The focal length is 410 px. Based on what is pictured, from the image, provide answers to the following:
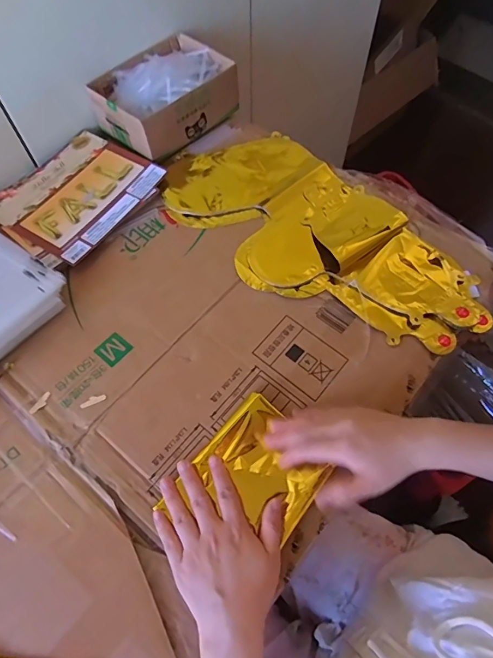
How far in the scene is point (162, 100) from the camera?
0.602 meters

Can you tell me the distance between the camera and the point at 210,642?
0.318m

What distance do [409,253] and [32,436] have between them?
0.495 meters

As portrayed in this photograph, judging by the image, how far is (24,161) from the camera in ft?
2.049

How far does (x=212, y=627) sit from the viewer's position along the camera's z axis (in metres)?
0.323

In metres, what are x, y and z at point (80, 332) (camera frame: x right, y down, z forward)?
(-0.193, 0.005, 0.490)

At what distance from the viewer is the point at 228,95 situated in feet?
2.108

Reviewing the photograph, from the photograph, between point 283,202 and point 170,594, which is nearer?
point 170,594

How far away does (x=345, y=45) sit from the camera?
1.133 m

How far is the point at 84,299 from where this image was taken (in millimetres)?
509

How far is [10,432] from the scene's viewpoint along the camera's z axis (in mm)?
436

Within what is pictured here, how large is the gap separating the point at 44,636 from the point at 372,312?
456mm

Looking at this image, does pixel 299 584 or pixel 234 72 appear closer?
pixel 299 584

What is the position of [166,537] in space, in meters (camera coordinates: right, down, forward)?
(-0.074, 0.193, 0.377)

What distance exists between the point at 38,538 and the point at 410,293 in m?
0.481

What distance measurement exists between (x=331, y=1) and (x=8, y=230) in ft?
3.244

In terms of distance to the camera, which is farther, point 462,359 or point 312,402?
point 462,359

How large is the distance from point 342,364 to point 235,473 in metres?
0.170

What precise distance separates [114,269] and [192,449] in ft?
0.832

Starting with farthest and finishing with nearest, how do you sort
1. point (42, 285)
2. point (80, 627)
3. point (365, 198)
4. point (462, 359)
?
point (462, 359) → point (365, 198) → point (42, 285) → point (80, 627)

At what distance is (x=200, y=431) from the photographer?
1.419ft

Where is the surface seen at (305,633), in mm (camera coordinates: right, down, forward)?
(77, 395, 519)

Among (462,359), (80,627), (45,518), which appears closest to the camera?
(80,627)
